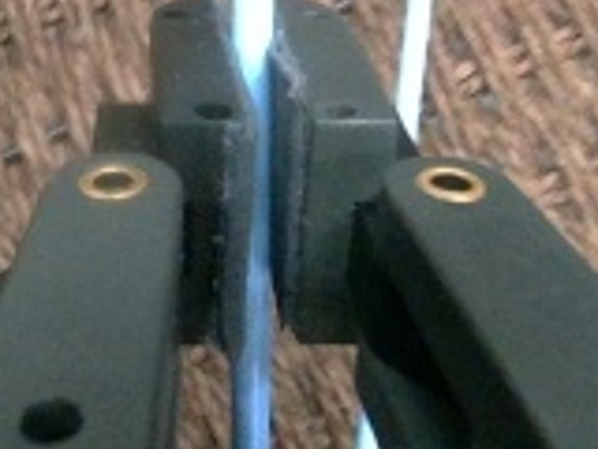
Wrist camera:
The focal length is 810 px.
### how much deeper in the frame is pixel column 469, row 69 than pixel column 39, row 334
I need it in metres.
The range offset of pixel column 469, row 69 beyond pixel column 39, row 334 is 0.118 m.

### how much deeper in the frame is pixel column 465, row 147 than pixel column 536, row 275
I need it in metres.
The range offset of pixel column 465, row 147 beyond pixel column 536, row 275 is 0.105 m.

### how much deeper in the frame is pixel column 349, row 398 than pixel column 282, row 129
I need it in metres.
The range offset of pixel column 349, row 398 beyond pixel column 282, row 129 is 0.073 m.

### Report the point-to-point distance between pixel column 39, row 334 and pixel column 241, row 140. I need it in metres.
Pixel column 241, row 140 lies at a distance from pixel column 39, row 334 of about 0.036 m.

